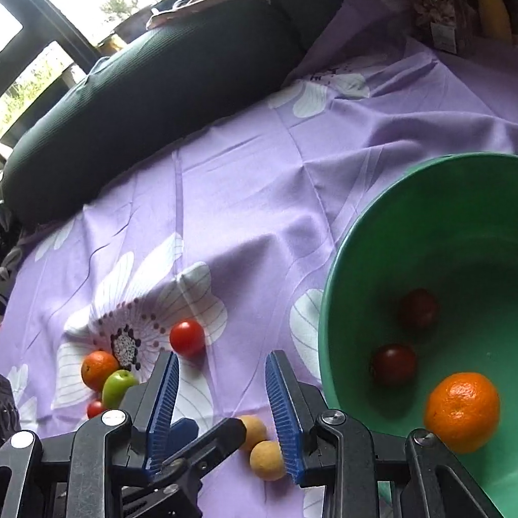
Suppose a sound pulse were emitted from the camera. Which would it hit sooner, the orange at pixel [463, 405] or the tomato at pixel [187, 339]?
The orange
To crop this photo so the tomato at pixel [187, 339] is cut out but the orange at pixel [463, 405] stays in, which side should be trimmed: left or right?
Left
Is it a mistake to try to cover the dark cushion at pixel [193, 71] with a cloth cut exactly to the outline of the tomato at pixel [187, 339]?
Yes
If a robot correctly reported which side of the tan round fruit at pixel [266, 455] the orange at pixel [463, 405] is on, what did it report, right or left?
Right
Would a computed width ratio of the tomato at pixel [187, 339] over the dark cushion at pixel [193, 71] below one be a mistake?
No
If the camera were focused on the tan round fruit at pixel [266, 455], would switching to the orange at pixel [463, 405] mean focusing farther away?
No
